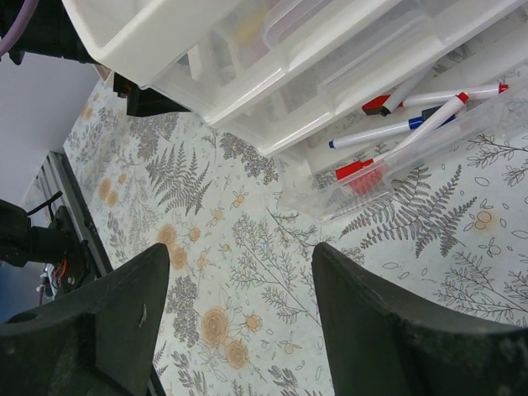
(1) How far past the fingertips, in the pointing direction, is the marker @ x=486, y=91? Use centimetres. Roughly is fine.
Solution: 15
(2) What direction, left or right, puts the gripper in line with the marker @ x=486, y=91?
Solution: right
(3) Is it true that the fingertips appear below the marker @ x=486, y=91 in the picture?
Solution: yes
